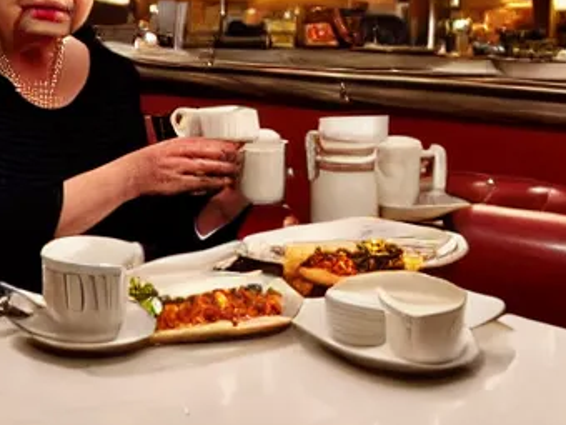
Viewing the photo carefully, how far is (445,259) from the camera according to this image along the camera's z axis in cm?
127

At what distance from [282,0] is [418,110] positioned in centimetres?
722

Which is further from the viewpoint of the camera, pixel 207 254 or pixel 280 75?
pixel 280 75

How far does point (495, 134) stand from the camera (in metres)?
2.51

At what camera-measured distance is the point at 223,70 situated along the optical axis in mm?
3183

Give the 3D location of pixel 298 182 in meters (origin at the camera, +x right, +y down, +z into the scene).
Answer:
(0.04, -0.08, 2.45)

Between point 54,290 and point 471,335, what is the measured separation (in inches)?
18.7

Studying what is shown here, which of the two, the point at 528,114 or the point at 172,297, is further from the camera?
the point at 528,114

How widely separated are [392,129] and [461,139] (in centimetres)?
27

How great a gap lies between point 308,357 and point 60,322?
11.0 inches

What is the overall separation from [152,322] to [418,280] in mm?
313

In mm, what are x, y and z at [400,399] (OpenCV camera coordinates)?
(116, 184, 881)

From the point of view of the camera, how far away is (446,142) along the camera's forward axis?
261 cm

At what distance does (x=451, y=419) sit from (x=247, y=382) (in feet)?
0.71

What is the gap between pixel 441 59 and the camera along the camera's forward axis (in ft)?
17.5

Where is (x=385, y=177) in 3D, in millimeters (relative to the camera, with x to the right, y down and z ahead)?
(178, -61, 1539)

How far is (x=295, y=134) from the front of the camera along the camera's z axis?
2.88 meters

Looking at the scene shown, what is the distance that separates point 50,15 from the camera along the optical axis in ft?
6.00

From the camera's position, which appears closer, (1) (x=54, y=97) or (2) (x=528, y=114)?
(1) (x=54, y=97)

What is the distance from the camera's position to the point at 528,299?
1416 millimetres

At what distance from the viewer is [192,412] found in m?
0.85

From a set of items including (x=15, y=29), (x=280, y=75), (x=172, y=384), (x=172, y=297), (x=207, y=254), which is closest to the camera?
(x=172, y=384)

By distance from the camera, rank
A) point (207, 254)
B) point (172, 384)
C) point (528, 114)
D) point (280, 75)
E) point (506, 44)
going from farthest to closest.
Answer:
1. point (506, 44)
2. point (280, 75)
3. point (528, 114)
4. point (207, 254)
5. point (172, 384)
